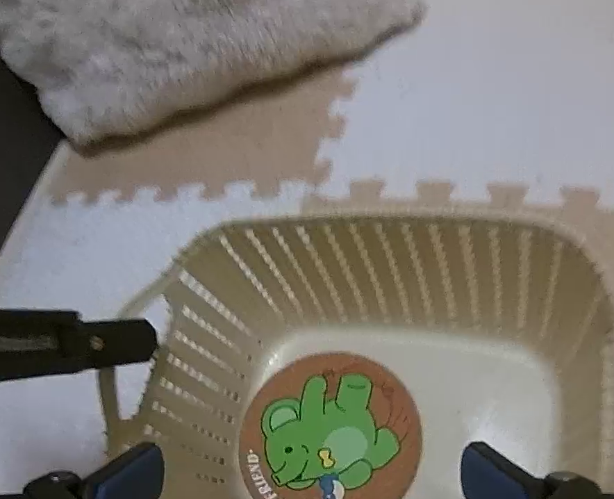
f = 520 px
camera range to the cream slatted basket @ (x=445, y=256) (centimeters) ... 22.0
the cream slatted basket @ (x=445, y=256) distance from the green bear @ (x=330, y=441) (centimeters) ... 11.0
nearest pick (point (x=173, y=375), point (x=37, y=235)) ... point (x=173, y=375)
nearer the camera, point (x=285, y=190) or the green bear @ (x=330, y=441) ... green bear @ (x=330, y=441)
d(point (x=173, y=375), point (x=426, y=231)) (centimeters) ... 13.3
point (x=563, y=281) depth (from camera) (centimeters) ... 19.4
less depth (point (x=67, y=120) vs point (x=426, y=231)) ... point (x=426, y=231)
